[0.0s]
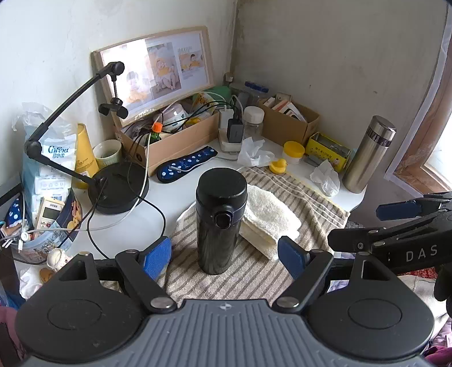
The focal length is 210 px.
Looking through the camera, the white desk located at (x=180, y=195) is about 0.50 m away.
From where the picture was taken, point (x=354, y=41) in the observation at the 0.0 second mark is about 0.46 m away.
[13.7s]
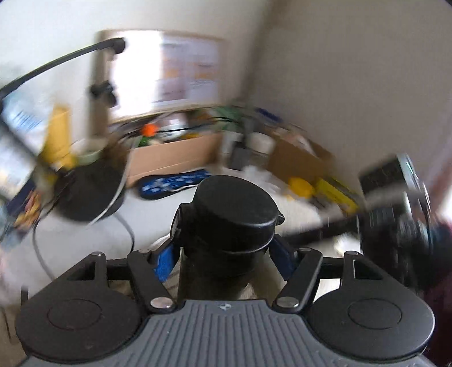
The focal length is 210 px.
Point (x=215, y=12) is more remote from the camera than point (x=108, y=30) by 0.16 m.
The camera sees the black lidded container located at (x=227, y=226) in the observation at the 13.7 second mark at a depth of 0.10 m.
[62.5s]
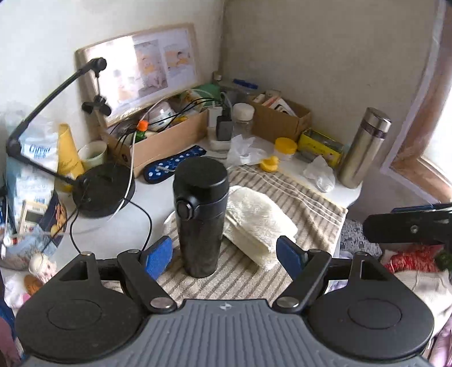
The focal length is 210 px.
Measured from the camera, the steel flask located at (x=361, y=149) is 0.49 m away.
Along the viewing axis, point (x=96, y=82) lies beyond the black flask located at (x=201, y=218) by 0.19 m.
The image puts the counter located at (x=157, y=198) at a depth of 0.47 m.
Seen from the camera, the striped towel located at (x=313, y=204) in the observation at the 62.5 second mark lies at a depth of 0.49 m.
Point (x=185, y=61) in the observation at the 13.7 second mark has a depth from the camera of 0.50 m.
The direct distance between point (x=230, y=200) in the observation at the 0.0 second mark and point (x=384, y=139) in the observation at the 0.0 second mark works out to 0.48 m.
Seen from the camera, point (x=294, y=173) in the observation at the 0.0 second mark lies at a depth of 0.60 m.
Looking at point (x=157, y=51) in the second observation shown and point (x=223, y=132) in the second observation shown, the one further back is point (x=223, y=132) in the second observation shown.
